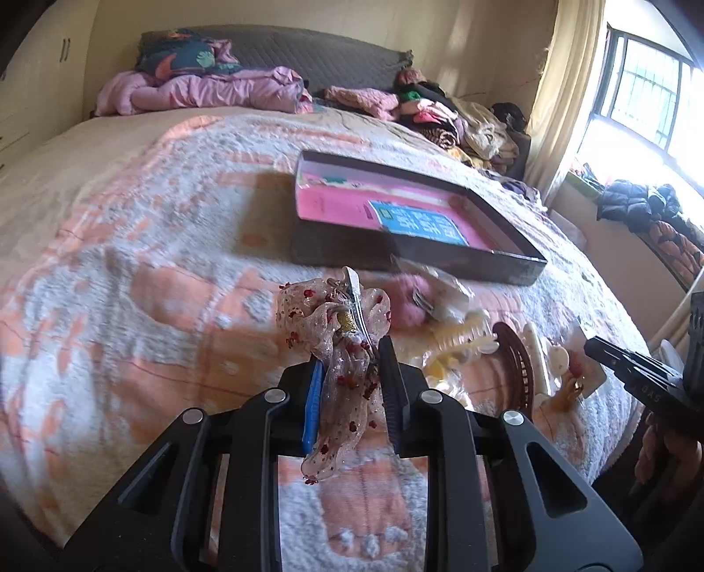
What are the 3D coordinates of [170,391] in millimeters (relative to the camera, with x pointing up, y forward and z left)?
(-57, 107, 92)

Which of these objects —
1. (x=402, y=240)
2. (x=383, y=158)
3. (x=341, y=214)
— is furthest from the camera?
(x=383, y=158)

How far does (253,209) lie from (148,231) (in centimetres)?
11.3

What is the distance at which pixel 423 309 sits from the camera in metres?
0.175

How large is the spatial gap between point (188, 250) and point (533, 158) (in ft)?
6.962

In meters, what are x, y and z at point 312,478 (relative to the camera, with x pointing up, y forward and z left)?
(-0.078, 0.085, 0.015)

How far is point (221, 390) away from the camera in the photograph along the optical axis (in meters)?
0.118

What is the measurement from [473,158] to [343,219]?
171.3cm

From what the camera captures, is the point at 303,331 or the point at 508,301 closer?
the point at 303,331

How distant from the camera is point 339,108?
5.040ft

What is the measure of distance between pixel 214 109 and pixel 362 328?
1.255 meters

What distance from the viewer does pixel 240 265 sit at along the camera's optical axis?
0.188 meters

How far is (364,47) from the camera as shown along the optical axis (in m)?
1.480

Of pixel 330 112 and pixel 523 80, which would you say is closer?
pixel 330 112

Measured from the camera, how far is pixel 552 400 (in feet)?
0.548

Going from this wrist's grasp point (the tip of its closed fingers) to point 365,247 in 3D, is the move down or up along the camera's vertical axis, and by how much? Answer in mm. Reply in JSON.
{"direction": "up", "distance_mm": 61}

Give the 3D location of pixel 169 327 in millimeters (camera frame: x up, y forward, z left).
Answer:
(-28, 133, 108)

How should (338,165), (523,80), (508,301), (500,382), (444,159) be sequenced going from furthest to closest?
1. (523,80)
2. (444,159)
3. (338,165)
4. (508,301)
5. (500,382)

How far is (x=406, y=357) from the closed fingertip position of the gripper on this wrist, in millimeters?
48

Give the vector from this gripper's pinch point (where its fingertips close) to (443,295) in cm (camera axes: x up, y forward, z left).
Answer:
(2.5, 4.9, -6.4)

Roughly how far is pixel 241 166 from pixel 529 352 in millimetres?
427

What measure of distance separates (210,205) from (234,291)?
0.463 ft

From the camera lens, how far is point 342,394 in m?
0.097

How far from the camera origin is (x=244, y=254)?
20.5cm

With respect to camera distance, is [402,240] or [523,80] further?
[523,80]

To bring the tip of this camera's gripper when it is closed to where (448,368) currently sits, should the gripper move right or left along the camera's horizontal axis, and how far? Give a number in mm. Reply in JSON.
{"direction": "right", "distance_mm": 67}

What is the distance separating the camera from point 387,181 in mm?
409
